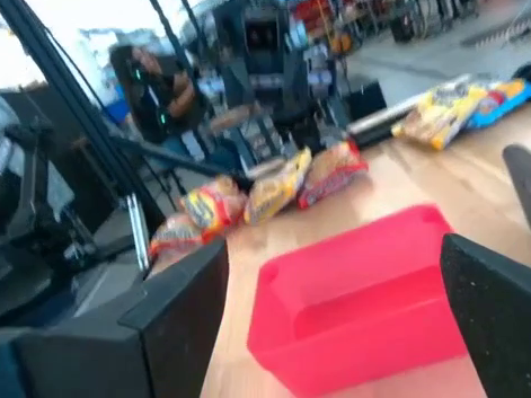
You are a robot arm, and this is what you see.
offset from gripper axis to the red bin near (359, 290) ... right 2 inches and down 7 inches
